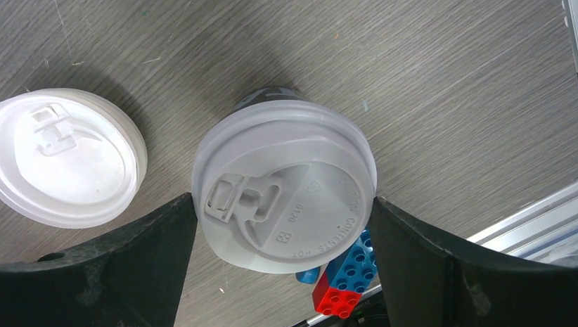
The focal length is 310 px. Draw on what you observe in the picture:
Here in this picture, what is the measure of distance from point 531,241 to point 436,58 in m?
0.233

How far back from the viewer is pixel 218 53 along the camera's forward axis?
201 mm

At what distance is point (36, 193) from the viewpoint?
0.201 meters

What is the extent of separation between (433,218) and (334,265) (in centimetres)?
11.0

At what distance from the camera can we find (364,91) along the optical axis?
8.71 inches

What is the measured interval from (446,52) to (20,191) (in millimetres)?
303

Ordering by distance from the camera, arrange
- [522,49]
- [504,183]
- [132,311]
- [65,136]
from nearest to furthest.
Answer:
[132,311] < [65,136] < [522,49] < [504,183]

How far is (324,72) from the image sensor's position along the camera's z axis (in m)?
0.212

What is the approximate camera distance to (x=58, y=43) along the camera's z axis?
190 mm

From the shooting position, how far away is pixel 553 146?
257mm

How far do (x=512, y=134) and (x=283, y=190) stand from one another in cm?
22.2

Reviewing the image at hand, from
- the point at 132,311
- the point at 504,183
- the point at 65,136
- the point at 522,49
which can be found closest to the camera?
the point at 132,311

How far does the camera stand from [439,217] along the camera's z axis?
28.4cm

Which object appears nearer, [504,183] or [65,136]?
[65,136]

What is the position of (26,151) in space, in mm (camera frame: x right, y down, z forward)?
(-166, -8, 189)

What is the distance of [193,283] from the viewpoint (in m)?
0.298

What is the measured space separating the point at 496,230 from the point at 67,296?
34.7 cm

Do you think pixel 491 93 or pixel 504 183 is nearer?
pixel 491 93

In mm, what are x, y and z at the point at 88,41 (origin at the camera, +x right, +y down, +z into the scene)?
(-127, -77, 191)

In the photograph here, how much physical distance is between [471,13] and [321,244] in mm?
183

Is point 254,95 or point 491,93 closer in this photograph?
point 254,95

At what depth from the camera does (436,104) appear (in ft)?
0.756

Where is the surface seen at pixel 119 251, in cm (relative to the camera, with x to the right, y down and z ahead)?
(-4.6, 2.4, 8.1)
